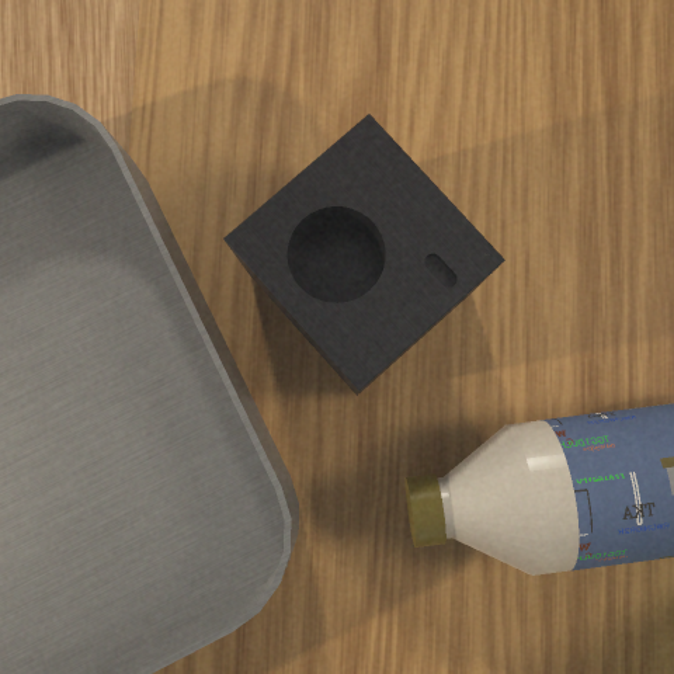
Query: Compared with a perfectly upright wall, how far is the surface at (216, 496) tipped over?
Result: 90°
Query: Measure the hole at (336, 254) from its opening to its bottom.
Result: 29 millimeters
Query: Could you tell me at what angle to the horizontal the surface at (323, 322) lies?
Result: 0°
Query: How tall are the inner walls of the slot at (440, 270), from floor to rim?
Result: 4 millimeters
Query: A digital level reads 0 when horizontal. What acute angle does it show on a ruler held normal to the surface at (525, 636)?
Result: 90°
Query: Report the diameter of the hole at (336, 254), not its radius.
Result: 38 millimeters
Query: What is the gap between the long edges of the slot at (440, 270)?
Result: 7 millimeters
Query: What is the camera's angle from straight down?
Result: 6°
